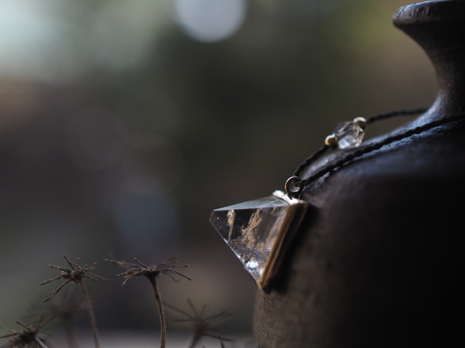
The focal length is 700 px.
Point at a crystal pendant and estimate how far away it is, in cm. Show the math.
Pixel: (260, 232)
Edges: (240, 260), (287, 196)
Size in pixels = sqrt((287 - 240)^2 + (260 - 196)^2) = 79 px
Real size: about 1.8 cm
Depth = focal length * real size / size in pixels = 700 * 1.8 / 79 = 15.9 cm
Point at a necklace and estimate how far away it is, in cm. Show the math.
Pixel: (286, 209)
Edges: (234, 252), (423, 108)
Size in pixels = sqrt((423 - 234)^2 + (252 - 108)^2) = 238 px
Real size: about 5.5 cm
Depth = focal length * real size / size in pixels = 700 * 5.5 / 238 = 16.2 cm
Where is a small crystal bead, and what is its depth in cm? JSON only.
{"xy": [349, 134], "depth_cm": 18.1}
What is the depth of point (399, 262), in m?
0.14
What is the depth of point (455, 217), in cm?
13.9
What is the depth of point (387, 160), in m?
0.15
